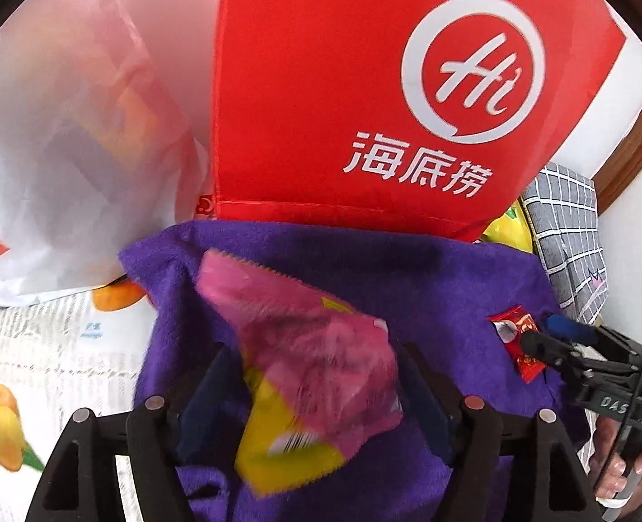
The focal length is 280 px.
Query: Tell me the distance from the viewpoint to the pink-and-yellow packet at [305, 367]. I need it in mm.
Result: 93 mm
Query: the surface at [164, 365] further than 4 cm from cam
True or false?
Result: true
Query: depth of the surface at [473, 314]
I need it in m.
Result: 0.203 m
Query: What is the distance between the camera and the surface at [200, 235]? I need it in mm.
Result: 142 mm
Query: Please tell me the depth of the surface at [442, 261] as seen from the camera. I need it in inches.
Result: 7.9 in
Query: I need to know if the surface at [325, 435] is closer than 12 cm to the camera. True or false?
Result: true
